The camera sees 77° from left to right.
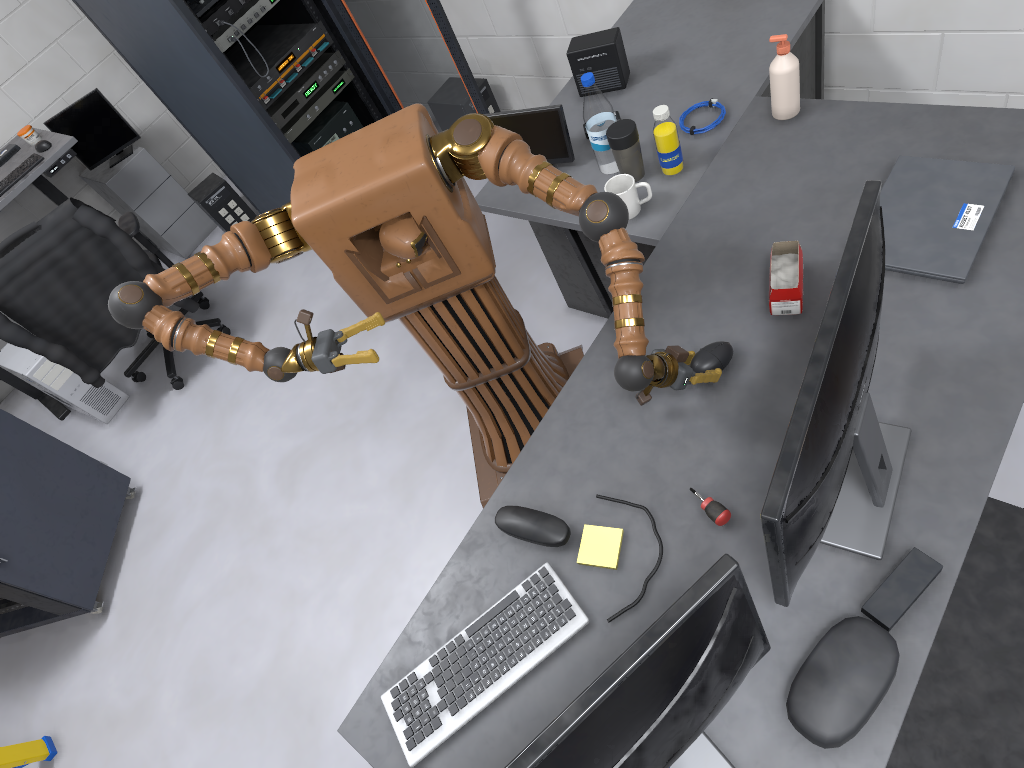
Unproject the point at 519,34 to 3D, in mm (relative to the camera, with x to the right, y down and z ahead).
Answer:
(34, -1570, 2893)

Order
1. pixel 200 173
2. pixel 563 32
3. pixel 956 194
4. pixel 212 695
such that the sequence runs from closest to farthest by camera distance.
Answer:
pixel 956 194, pixel 212 695, pixel 563 32, pixel 200 173

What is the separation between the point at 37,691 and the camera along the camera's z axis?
2506 millimetres

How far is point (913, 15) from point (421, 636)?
2241 millimetres

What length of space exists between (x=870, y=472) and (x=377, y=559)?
5.618 ft

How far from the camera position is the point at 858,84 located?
2218mm

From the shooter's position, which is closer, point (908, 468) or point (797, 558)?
point (797, 558)

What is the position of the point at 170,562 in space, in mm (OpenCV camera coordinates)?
(-1393, 728, 2627)

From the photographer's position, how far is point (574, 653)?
1.13 meters

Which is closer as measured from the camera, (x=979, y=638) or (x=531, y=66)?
(x=979, y=638)

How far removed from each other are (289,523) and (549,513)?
1.56 metres

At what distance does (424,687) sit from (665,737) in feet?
1.83

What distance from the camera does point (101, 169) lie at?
12.090 ft

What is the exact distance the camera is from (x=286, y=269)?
3519 millimetres

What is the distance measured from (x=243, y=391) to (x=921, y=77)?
296.8 cm

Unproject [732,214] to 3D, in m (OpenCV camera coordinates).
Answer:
(0.534, -0.410, 1.559)

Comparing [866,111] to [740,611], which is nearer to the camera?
[740,611]

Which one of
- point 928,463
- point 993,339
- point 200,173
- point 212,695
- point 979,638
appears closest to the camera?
point 928,463

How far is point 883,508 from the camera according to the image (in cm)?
106.6

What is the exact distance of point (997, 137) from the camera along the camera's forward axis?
140.3 cm

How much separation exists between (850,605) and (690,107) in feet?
4.74

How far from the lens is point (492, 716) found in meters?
1.12

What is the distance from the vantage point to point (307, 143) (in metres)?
3.01
